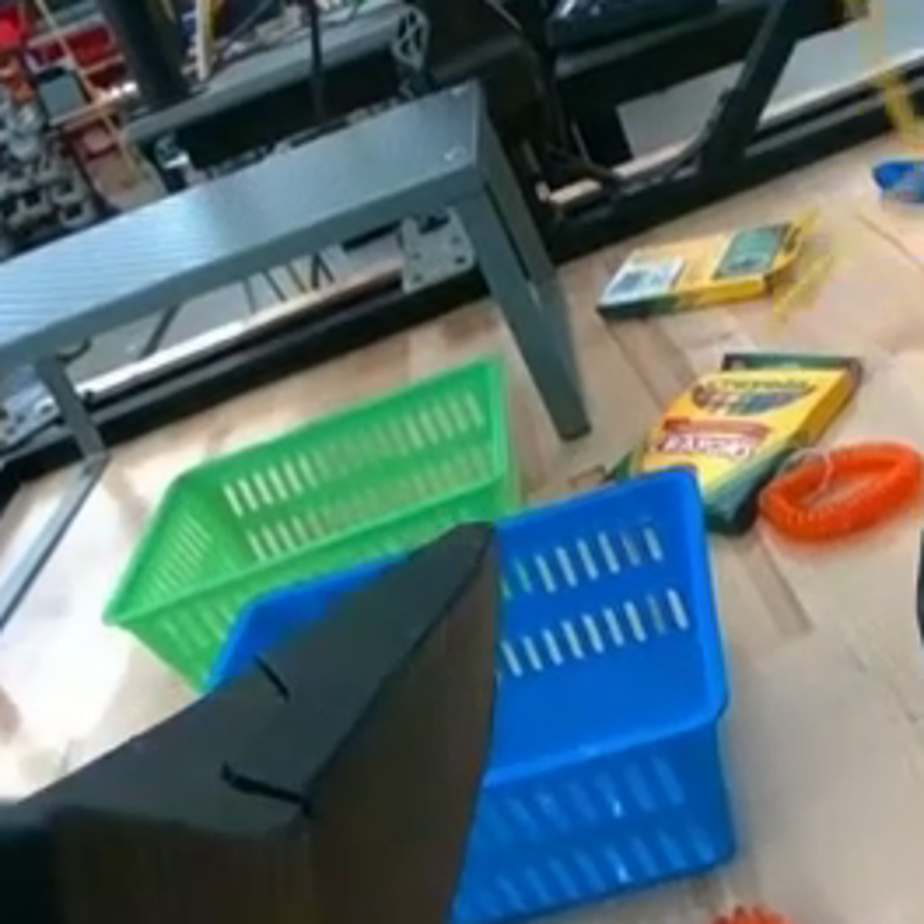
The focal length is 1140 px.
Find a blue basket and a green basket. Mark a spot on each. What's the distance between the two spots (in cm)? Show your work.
Blue basket: pixel (600, 813), depth ≈ 26.5 cm
Green basket: pixel (383, 474), depth ≈ 48.8 cm
Gap across the image ≈ 11.2 cm
Depth gap = 48.8 − 26.5 = 22.3 cm
Total distance = √(gap across the image² + depth gap²) = √(11.2² + 22.3²) = 25.0 cm
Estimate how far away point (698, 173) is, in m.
0.74
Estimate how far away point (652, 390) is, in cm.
53.3
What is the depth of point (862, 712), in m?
0.31
